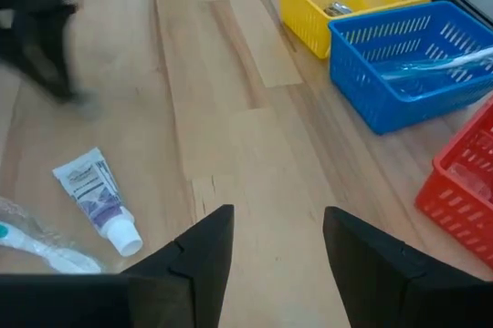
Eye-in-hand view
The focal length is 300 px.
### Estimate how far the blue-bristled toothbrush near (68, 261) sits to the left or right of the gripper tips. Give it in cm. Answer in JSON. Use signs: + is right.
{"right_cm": -12.4}

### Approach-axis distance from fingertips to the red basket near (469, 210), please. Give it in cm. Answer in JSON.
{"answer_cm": 7.1}

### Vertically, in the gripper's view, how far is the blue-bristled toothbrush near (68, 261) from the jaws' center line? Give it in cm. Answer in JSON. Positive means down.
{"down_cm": 6.0}

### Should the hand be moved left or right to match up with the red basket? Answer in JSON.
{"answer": "right"}

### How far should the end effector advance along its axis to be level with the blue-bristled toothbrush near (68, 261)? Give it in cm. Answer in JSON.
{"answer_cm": 5.0}

